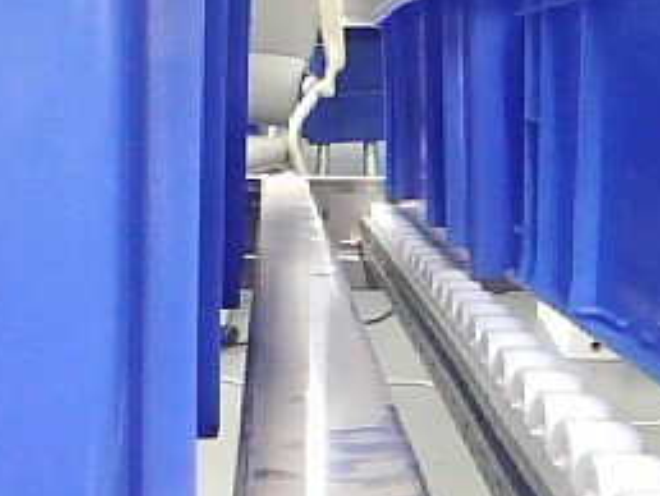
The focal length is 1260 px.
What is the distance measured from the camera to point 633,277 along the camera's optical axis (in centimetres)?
47.2

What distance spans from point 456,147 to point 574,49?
0.571 feet

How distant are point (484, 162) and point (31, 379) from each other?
478 millimetres

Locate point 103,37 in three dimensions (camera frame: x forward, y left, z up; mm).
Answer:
(206, 37, 35)

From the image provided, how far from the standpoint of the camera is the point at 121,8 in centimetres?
20.7

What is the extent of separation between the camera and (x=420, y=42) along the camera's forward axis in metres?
0.805

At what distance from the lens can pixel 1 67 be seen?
0.666 feet

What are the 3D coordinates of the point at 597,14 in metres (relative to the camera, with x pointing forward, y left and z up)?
(0.508, -0.104, 0.092)

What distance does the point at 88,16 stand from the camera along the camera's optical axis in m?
0.206

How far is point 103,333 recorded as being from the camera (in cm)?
21.2

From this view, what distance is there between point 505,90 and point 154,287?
46.2 cm

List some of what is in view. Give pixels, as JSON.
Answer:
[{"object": "steel guide strip", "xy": [308, 374]}]

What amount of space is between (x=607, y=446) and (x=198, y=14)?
0.811ft

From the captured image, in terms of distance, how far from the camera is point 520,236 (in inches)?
24.38

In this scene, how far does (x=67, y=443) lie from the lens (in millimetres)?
219
